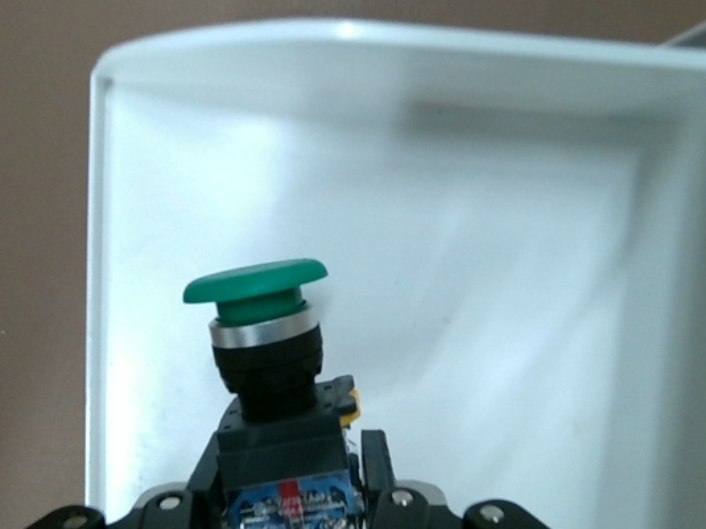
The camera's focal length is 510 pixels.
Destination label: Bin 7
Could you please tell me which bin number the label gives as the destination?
Bin 7

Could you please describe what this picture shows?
A black gripper at the bottom edge is at a push button with a green mushroom-shaped cap, a silver ring and a black body, in front of a white container on a brown surface.

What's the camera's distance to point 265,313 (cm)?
13.0 centimetres.

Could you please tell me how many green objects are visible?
There is one green object.

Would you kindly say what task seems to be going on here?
The gripper seems to be picking up a push button from a white container or placing it there.

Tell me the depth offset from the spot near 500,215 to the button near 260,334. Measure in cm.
-11.5 centimetres.

